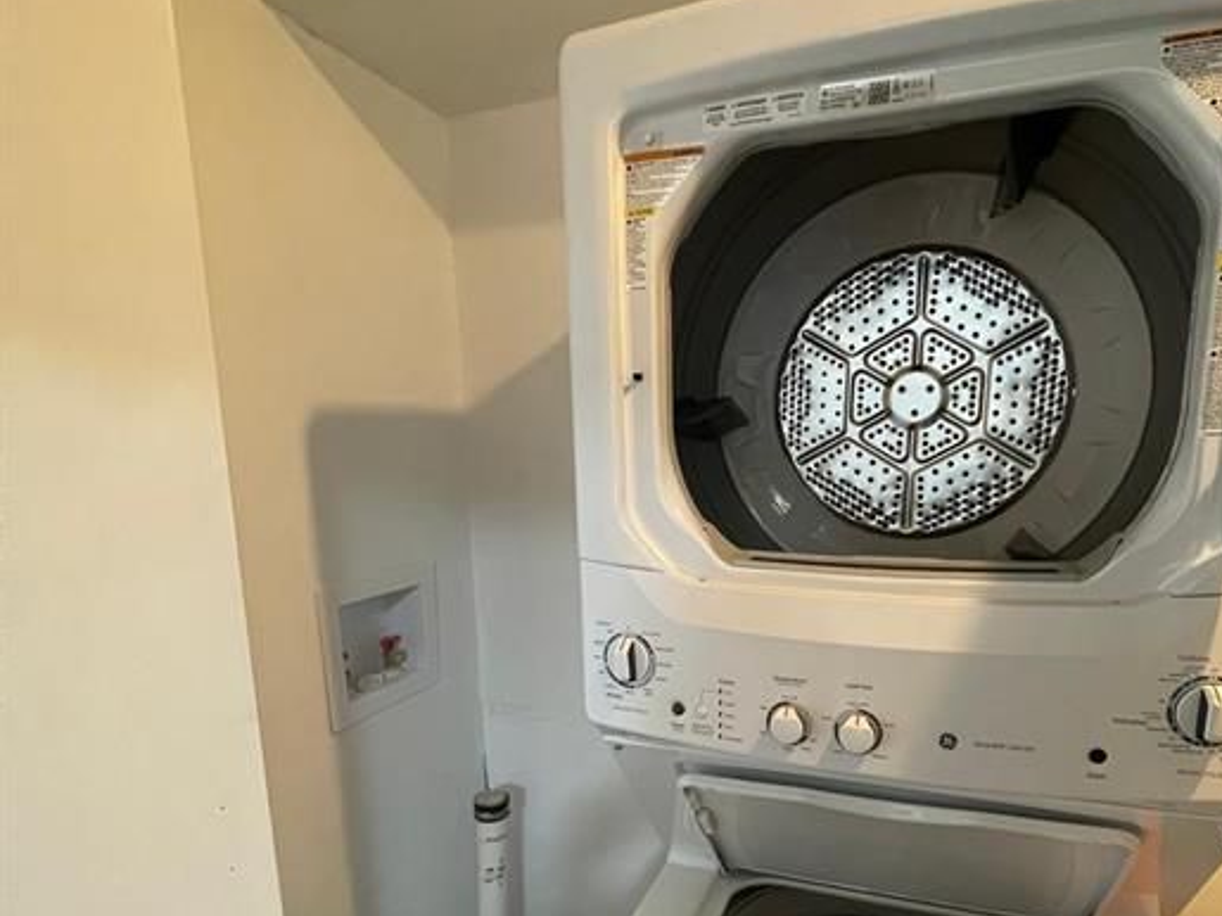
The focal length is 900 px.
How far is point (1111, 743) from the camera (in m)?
0.734
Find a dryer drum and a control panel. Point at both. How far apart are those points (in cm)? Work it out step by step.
Dryer drum: pixel (933, 340), depth ≈ 82.7 cm
Control panel: pixel (969, 696), depth ≈ 76.0 cm
Gap across the image ≈ 31.9 cm
Depth gap = 82.7 − 76.0 = 6.7 cm
Distance = √(gap across the image² + depth gap²) = √(31.9² + 6.7²) = 32.6 cm
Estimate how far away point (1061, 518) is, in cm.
82.2
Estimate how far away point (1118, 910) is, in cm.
87.2
